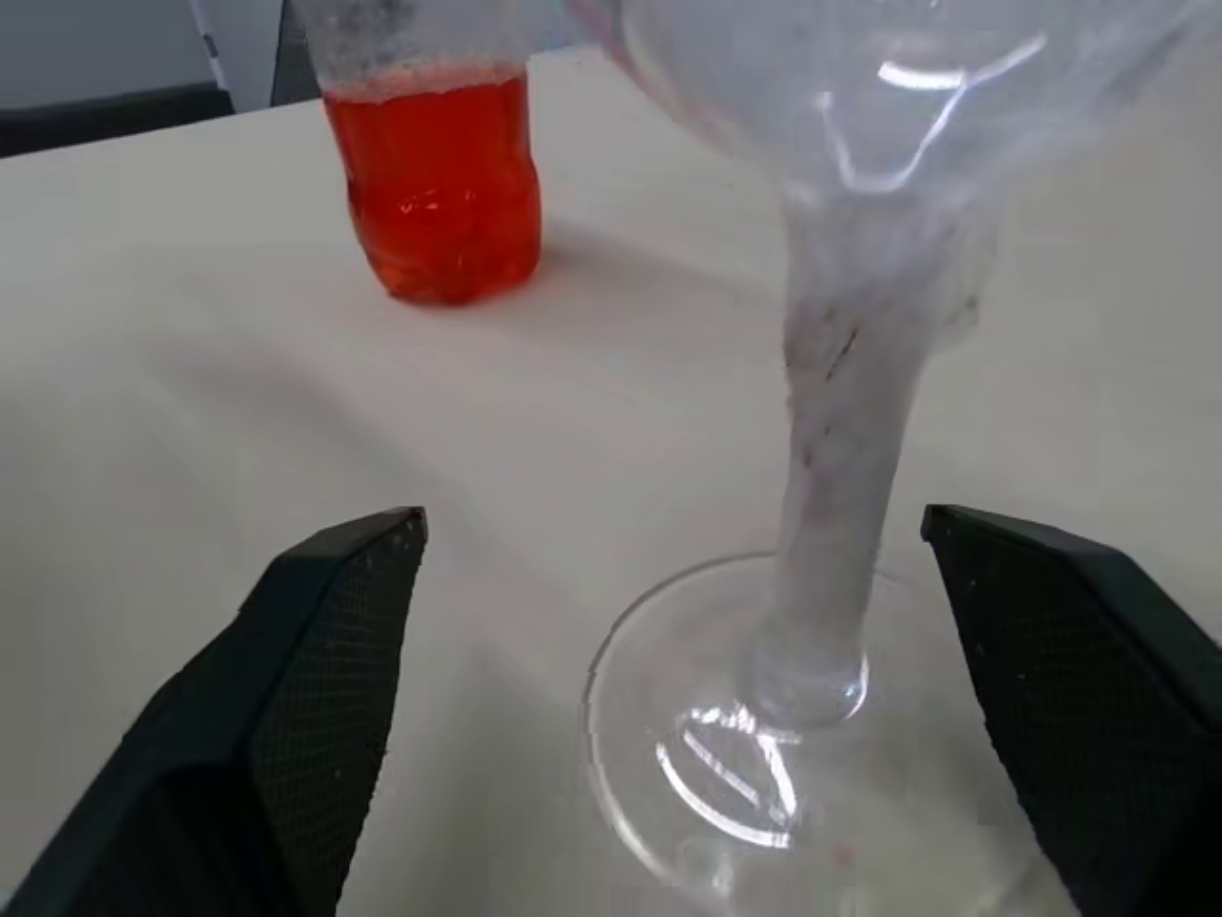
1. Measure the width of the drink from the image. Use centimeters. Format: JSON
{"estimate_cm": 6.1}
